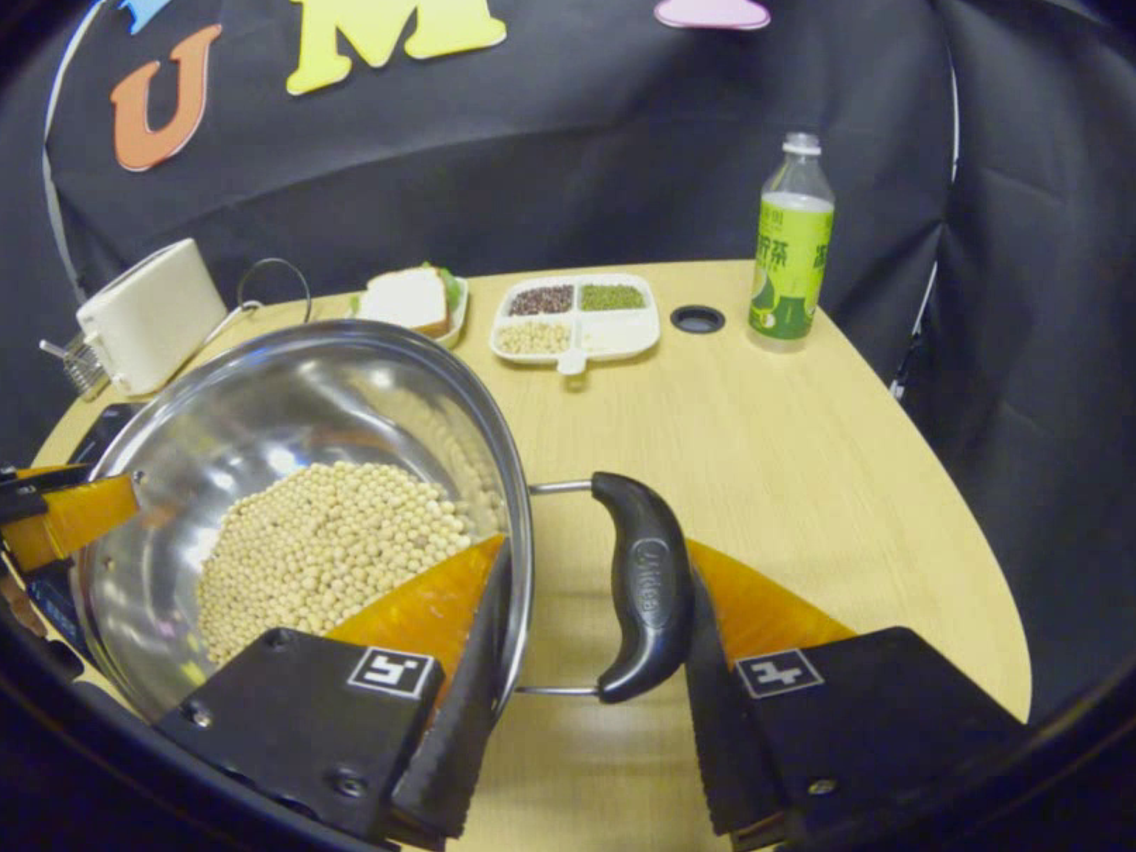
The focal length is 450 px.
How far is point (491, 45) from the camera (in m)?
0.480
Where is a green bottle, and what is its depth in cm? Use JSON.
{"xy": [797, 209], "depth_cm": 30.4}
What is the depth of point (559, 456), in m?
0.315
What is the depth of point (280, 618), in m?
0.147
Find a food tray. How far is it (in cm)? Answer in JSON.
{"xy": [610, 333], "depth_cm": 42.0}
